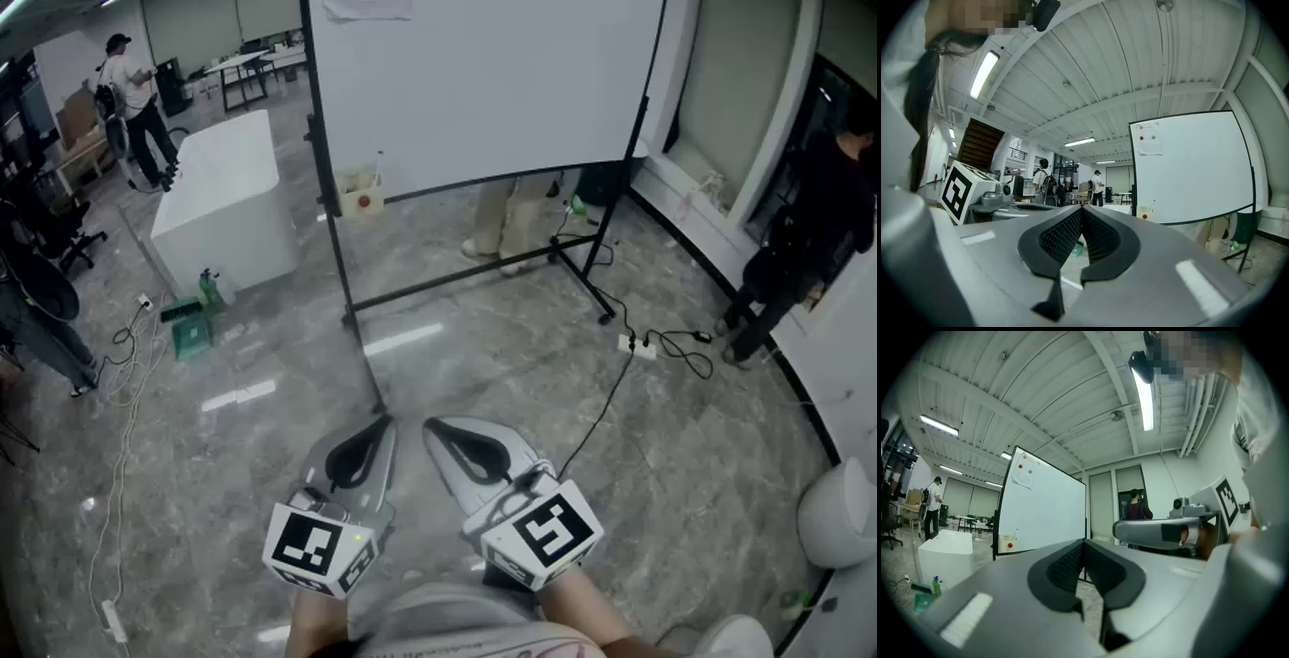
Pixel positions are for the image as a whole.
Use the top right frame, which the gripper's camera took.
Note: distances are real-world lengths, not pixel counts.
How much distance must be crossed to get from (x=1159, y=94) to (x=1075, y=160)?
330.9 centimetres

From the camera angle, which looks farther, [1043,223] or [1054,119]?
[1054,119]

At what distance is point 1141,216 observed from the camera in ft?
1.838

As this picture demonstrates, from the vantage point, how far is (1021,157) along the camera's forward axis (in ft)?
11.165

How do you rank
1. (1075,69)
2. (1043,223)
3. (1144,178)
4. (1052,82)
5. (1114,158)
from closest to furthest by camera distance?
(1043,223) < (1144,178) < (1075,69) < (1052,82) < (1114,158)

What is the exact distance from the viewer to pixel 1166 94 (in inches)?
46.85

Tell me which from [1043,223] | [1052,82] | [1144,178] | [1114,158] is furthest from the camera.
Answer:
[1114,158]

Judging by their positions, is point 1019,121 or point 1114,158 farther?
point 1114,158

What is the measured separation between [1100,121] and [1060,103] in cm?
109.2

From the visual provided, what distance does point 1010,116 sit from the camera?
216.4 centimetres

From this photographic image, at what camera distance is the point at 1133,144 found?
2.475ft

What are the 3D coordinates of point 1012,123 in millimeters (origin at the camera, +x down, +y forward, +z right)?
(-1128, 2403, -2124)

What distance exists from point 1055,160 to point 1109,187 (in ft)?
8.124

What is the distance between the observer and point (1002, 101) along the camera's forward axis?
1.610 metres

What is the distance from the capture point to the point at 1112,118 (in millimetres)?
2333

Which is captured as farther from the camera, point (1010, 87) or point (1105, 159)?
point (1105, 159)

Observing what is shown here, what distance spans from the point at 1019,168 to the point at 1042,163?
1948mm

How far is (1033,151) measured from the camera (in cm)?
313.4

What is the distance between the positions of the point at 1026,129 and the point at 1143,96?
3.235 metres

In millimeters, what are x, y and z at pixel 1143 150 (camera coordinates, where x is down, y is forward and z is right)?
(-98, 708, 453)

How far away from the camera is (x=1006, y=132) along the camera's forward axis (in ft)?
9.098

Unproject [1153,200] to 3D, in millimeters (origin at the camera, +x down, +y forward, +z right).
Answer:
(270, 610, 483)

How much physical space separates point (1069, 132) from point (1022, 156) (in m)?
2.044
